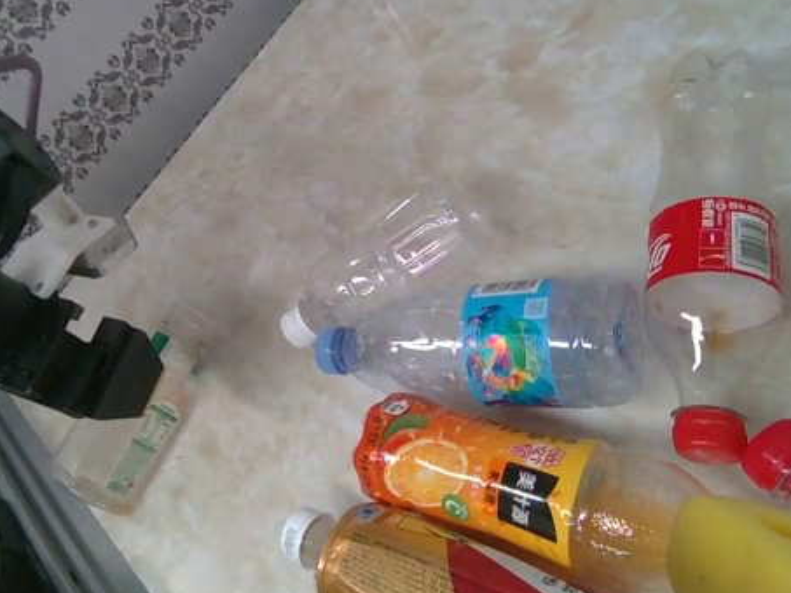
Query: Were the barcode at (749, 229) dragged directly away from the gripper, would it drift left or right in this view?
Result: right
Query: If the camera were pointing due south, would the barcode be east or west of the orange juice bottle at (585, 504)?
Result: west
